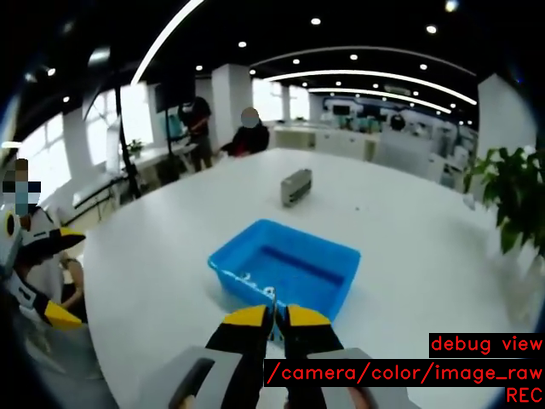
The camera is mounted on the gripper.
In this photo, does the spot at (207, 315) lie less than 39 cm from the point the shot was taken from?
yep
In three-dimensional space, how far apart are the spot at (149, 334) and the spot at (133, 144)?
285.3 cm
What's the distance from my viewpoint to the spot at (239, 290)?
20.8 cm
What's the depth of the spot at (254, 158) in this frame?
92.5 cm
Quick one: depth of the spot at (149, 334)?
15.9 cm
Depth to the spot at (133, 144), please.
188.8 cm
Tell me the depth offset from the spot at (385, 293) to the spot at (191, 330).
-3.4 cm
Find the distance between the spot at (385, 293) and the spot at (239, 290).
20.9 cm
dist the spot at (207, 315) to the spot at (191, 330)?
3.3 cm
